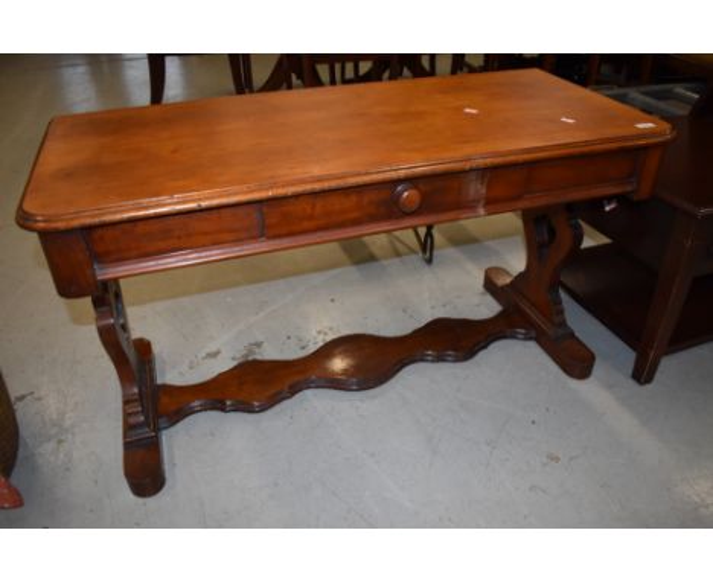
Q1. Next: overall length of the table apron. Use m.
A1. 1.05

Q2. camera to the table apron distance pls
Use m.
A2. 1.51

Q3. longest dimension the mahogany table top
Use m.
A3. 1.16

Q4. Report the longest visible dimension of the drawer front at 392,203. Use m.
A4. 0.46

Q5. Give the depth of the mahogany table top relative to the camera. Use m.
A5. 1.57

